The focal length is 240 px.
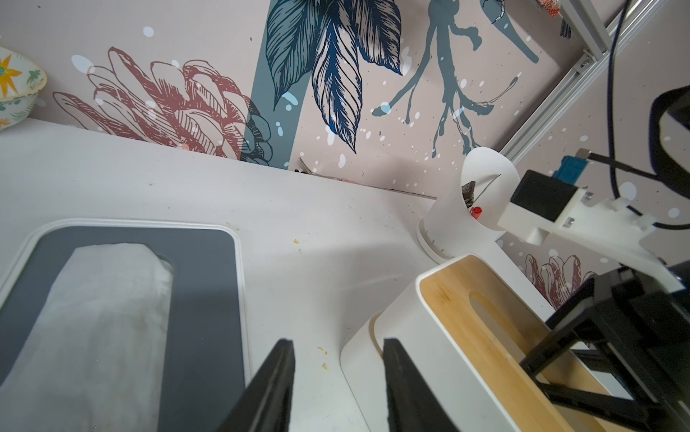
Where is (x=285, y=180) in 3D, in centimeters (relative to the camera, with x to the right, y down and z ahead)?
(-9.3, -4.9, 41.1)

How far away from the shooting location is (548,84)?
0.603 metres

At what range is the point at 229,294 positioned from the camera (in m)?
0.238

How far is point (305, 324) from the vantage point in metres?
0.251

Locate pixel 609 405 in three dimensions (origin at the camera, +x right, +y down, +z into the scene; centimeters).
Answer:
(15.0, 10.1, 13.5)

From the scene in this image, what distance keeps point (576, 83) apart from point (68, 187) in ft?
2.962

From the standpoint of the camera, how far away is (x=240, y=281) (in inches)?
9.89

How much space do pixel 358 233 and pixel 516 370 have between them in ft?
0.888

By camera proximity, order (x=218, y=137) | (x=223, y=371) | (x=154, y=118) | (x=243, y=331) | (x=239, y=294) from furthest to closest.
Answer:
1. (x=218, y=137)
2. (x=154, y=118)
3. (x=239, y=294)
4. (x=243, y=331)
5. (x=223, y=371)

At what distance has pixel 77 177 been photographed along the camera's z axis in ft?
0.833

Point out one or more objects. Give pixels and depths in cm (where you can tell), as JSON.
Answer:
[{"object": "dark tray", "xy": [202, 299], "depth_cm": 22.3}, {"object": "tissue paper", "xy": [97, 317]}]

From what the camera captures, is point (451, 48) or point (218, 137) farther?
point (451, 48)

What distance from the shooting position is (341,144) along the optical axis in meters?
0.500

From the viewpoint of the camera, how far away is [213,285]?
0.237 m

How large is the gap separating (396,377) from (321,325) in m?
0.197

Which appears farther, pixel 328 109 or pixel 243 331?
pixel 328 109

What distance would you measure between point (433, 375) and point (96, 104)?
18.38 inches

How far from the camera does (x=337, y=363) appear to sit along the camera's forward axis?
0.237m
